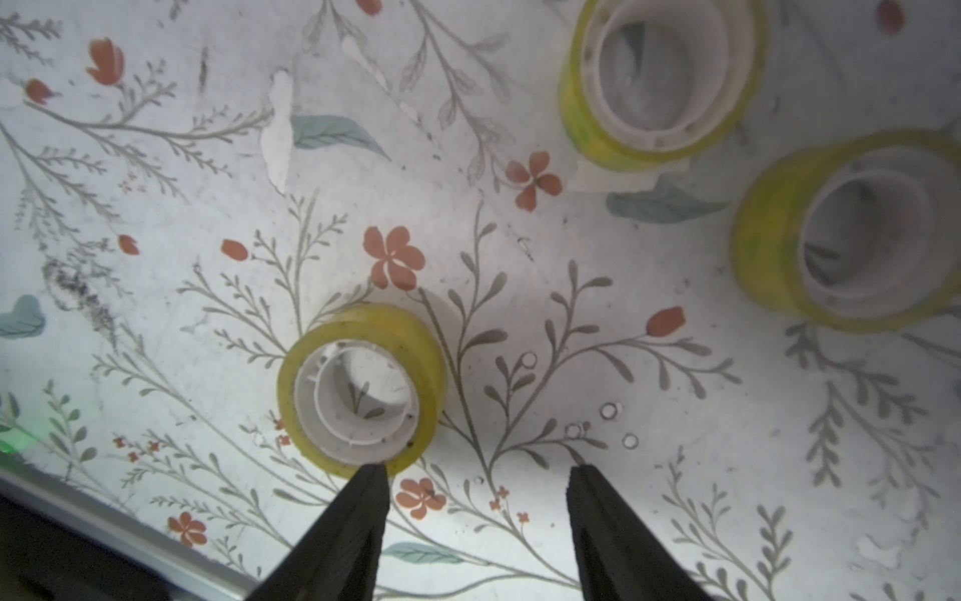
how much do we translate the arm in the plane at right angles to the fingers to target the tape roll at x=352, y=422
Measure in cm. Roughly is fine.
left by 4 centimeters, then up by 1 centimeter

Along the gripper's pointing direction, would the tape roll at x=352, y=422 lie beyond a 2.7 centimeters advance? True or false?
false

